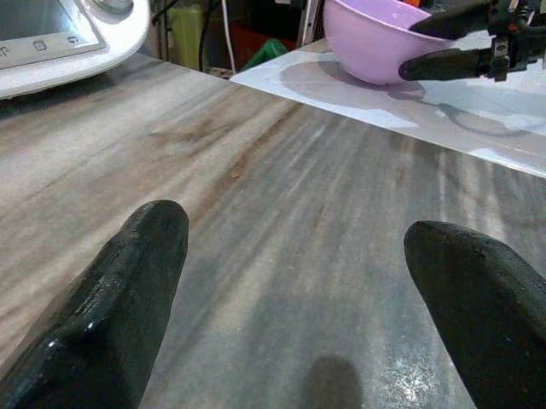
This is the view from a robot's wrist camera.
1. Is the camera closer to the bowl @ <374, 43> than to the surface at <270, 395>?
no
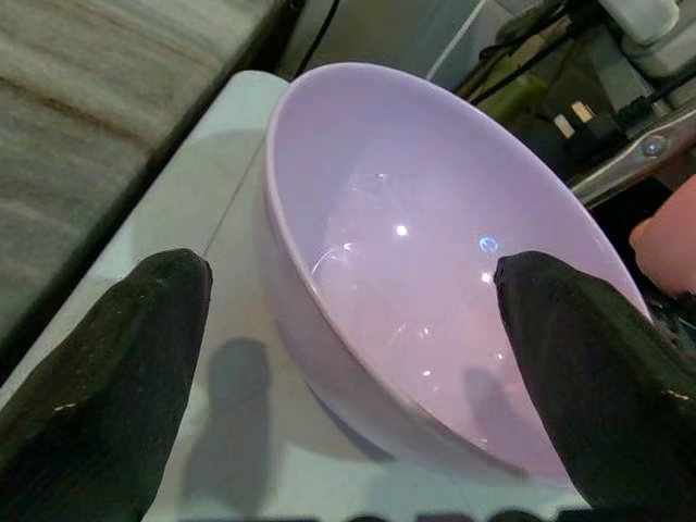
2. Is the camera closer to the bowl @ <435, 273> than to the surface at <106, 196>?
no
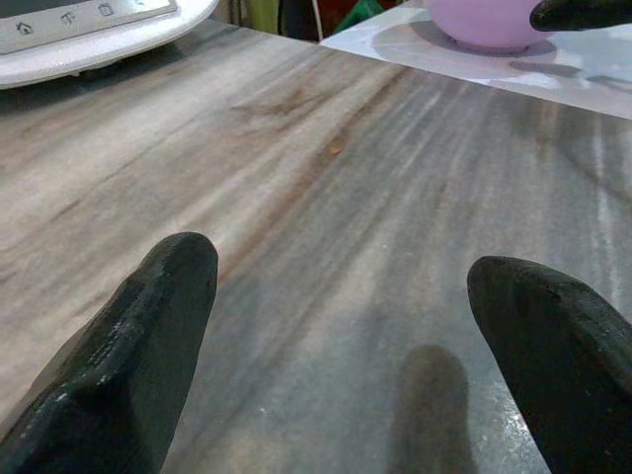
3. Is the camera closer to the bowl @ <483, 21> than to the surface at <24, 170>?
no
